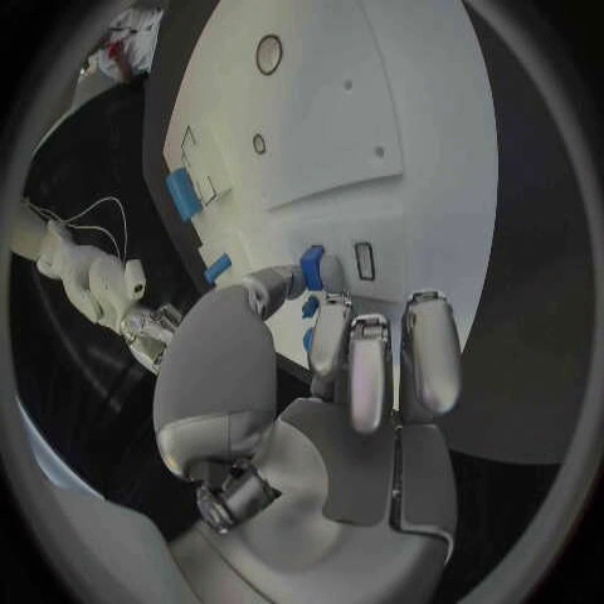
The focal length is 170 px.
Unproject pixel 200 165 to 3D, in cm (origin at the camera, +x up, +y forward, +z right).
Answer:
(11.3, 13.5, -10.8)

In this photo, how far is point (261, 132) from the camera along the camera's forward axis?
9.7cm

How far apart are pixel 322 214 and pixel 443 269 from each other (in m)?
0.086

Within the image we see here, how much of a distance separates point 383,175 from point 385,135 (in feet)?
0.056

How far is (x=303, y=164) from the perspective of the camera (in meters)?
0.095

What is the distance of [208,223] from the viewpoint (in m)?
0.232

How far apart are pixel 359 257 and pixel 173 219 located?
1.654ft

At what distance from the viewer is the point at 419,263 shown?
0.091 meters

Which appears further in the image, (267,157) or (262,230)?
(262,230)

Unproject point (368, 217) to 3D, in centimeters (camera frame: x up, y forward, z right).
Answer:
(4.1, 9.3, 3.8)

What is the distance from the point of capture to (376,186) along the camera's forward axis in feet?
0.274

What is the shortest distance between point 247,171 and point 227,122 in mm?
44

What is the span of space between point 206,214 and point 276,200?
0.164 meters

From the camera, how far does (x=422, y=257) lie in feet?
0.287

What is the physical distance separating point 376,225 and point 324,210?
0.128 feet

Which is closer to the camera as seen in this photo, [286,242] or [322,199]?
[322,199]

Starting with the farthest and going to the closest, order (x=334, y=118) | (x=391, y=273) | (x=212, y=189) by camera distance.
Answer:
(x=212, y=189)
(x=391, y=273)
(x=334, y=118)

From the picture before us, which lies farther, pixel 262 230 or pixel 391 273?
pixel 262 230

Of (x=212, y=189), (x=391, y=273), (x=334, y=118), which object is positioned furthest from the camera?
(x=212, y=189)

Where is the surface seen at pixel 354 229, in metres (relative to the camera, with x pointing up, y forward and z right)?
(0.037, 0.102, 0.031)

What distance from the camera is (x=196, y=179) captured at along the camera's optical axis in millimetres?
154

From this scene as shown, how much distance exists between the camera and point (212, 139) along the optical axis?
126 mm

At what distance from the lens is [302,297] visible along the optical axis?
19.1 centimetres
